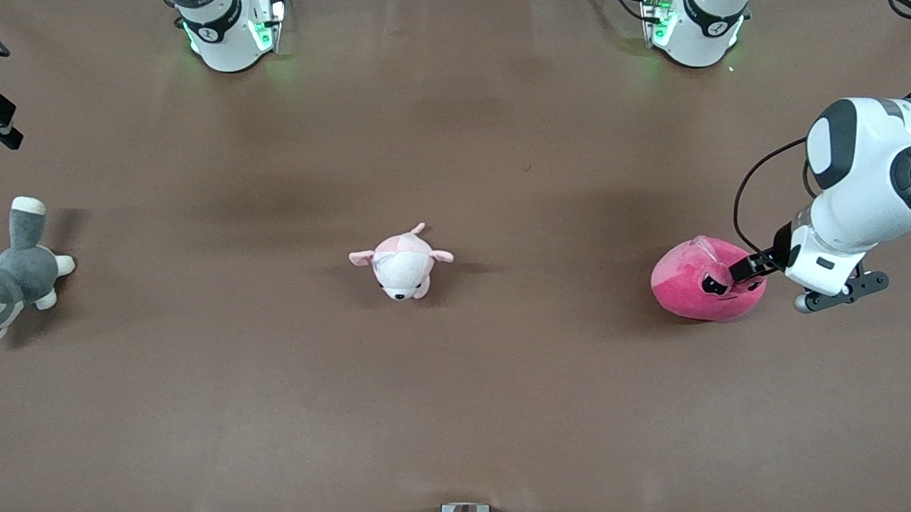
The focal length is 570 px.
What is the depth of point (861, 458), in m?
0.982
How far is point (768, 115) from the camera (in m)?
1.230
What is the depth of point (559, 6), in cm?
134.0
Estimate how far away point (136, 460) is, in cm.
100.2
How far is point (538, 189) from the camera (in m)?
1.180
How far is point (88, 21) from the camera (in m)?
1.353
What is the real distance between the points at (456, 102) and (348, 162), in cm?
27.0
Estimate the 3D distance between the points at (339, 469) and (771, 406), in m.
0.773
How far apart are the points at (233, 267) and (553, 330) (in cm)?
64.0
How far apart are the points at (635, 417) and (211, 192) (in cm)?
94.6
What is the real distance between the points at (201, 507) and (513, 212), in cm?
77.7
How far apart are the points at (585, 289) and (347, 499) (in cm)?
57.3
